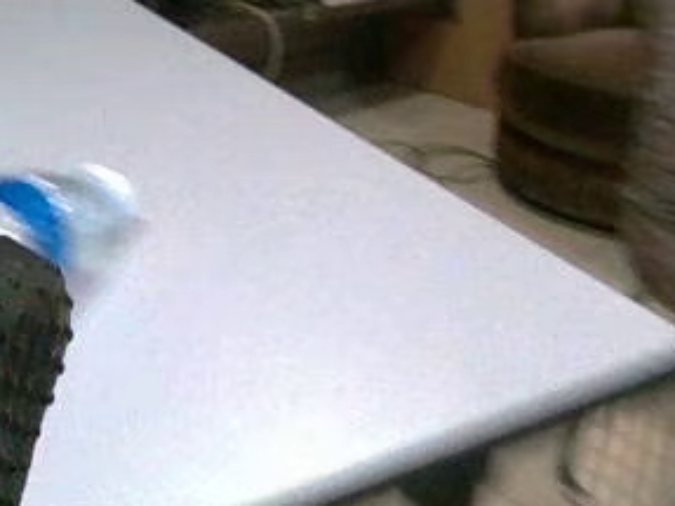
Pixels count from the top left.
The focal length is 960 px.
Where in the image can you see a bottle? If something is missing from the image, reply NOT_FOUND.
x=27, y=210

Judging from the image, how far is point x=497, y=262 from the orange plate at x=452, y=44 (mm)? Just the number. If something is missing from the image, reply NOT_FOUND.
NOT_FOUND

